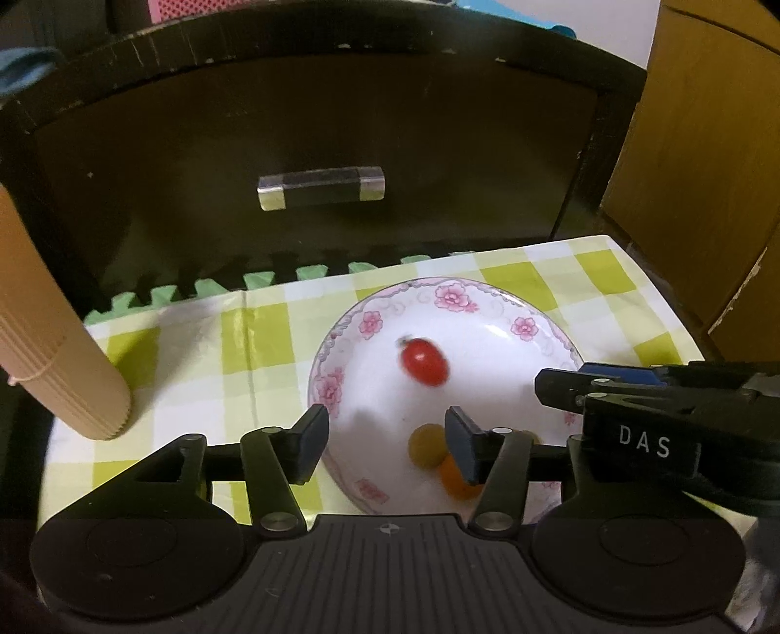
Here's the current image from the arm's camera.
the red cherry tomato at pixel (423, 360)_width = 26 millimeters
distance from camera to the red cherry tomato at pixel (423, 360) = 240 millimeters
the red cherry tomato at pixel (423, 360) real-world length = 39 millimeters
